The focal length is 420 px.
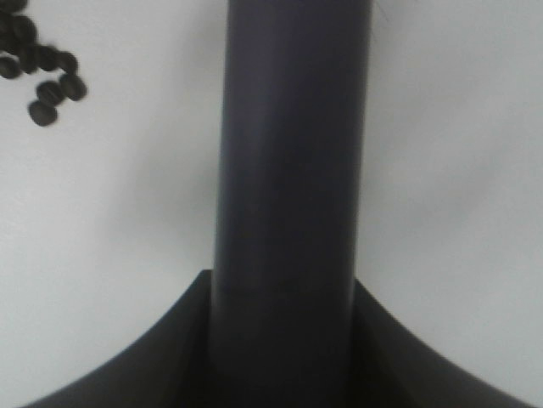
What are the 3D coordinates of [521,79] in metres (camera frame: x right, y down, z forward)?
(0.120, -0.053, 0.205)

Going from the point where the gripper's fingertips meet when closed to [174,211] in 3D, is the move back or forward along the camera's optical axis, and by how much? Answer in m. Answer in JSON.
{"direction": "forward", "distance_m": 0.072}

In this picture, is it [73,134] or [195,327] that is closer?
[195,327]

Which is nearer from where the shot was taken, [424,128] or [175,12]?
[175,12]

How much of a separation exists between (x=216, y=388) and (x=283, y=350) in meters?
0.02

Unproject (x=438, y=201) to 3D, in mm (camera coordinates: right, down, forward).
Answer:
(84, 6, 216)

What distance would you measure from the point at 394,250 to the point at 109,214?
0.14 m

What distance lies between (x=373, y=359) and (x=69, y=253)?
0.512 ft

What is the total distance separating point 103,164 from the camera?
0.593ft

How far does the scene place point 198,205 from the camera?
0.19 metres

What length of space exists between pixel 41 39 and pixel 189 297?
0.12 metres

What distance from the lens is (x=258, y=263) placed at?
0.08 m

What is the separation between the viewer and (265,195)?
0.261 feet

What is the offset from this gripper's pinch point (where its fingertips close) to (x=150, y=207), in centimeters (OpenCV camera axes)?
(-5.4, -2.3, 6.9)

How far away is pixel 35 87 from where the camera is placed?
168 millimetres

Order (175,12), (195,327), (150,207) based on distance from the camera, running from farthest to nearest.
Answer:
(150,207) → (175,12) → (195,327)

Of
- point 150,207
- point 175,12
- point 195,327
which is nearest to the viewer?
point 195,327

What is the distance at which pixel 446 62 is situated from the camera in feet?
0.64

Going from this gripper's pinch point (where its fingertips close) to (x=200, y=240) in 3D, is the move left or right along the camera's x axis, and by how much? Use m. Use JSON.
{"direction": "left", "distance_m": 0.033}

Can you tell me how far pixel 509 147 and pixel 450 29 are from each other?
2.67 inches

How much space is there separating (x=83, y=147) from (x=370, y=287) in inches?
6.06

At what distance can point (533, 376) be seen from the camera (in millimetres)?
263

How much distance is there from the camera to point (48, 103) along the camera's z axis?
0.17 m

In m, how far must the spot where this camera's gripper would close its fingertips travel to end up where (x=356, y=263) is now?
0.11

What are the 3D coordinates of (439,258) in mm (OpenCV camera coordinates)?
(88, 37, 226)

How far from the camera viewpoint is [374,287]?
224 mm
